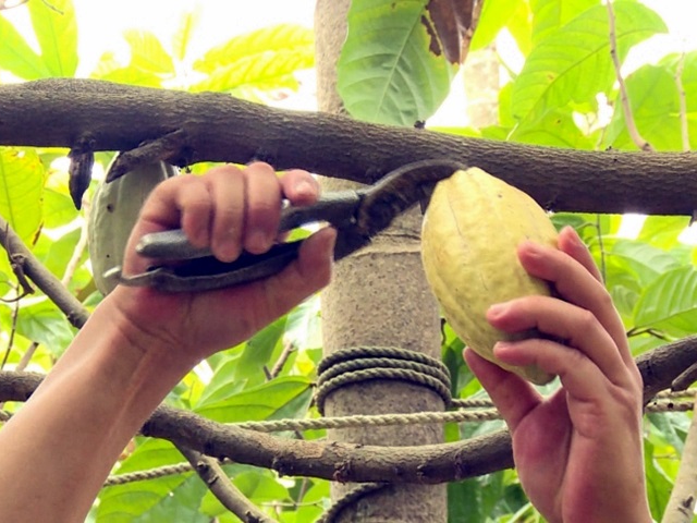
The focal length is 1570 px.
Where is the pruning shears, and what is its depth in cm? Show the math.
Position in the image: (327, 209)
Opposite edges: (108, 278), (464, 167)
Apparent span = √((464 - 108)² + (278 - 167)²) = 373 px
Physical span ≈ 21.3 cm
Distance = focal length × physical span / apparent span = 1570 × 21.3 / 373 = 89.7 cm
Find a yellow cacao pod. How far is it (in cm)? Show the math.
Position in the image: (482, 256)
Opposite edges: (472, 169), (496, 363)
Apparent span = √((496 - 472)² + (363 - 169)²) = 195 px
Physical span ≈ 11.0 cm
Distance = focal length × physical span / apparent span = 1570 × 11.0 / 195 = 88.6 cm
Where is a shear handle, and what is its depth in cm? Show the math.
Position in the image: (291, 219)
Opposite edges: (138, 252), (361, 202)
Apparent span = √((361 - 138)² + (252 - 202)²) = 229 px
Physical span ≈ 12.5 cm
Distance = focal length × physical span / apparent span = 1570 × 12.5 / 229 = 85.7 cm
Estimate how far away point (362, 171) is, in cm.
92.5
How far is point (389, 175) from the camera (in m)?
0.91
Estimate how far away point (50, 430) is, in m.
0.96
